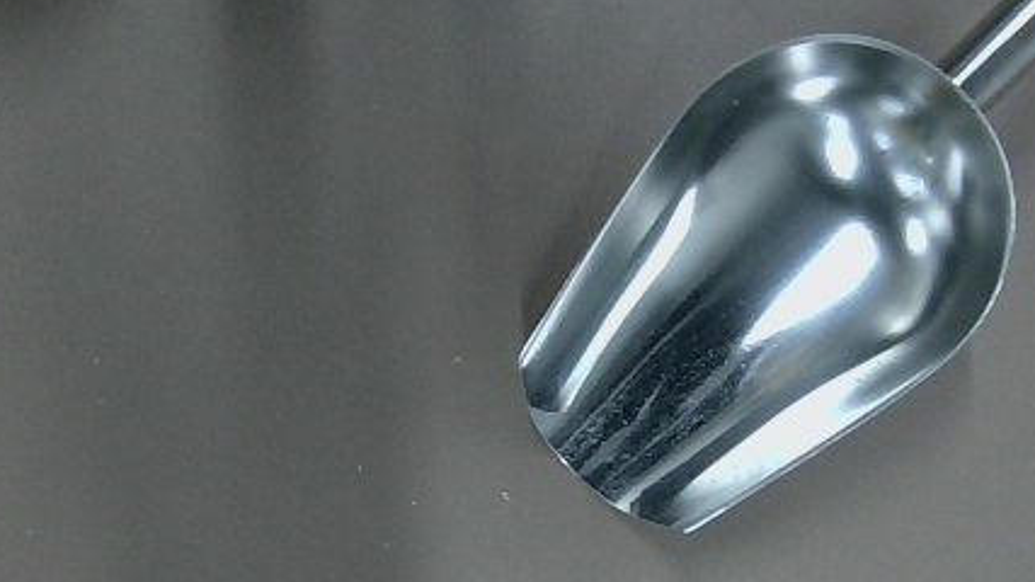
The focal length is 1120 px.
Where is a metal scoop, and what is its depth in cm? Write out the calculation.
Location: (803, 250)
Endpoints: (753, 57), (1007, 248)
Size in the image = sqrt((1007 - 753)^2 + (248 - 57)^2) = 318 px
True size: about 8.5 cm
Depth = focal length * true size / size in the image = 1120 * 8.5 / 318 = 29.9 cm
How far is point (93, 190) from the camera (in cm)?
32.8
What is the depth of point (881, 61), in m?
0.299
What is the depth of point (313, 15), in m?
0.329
